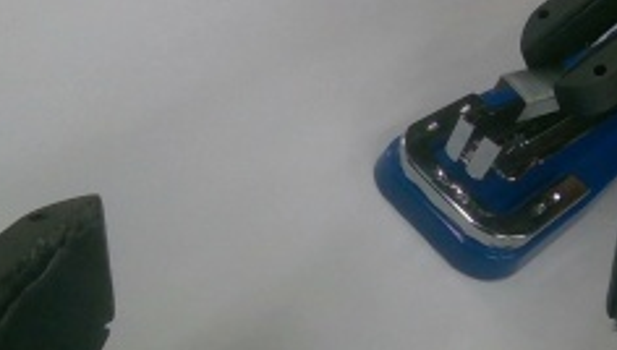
Question: Ranking the spot at <484, 197> and the spot at <71, 66> by distance from the camera, which comes out farther?
Answer: spot at <71, 66>

Question: Please tell me the depth of the stapler @ <534, 212> as seen from the camera. In mm, please. Roughly is fine. Digits only.
Answer: 176

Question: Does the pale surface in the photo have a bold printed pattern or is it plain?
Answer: The pale surface is plain, with no bold printed pattern.

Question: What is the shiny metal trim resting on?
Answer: The blue base

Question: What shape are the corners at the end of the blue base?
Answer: Rounded

Question: Which is nearer to the camera, would you say: the spot at <22, 155> or the spot at <100, 74>?
Answer: spot at <22, 155>

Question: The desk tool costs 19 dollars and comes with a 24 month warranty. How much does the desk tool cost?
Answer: The desk tool costs 19 dollars.

